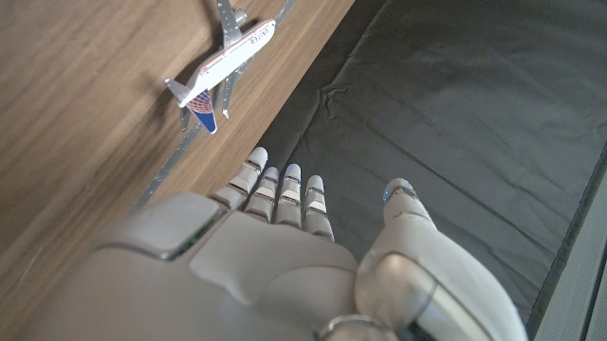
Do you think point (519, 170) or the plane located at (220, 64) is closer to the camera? the plane located at (220, 64)
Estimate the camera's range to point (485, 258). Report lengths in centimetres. 55.1cm
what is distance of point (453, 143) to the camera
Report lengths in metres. 0.565m
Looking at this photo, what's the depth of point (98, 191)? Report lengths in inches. 6.3in
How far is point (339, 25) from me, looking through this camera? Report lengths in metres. 0.573m
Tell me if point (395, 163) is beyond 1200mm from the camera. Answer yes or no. no
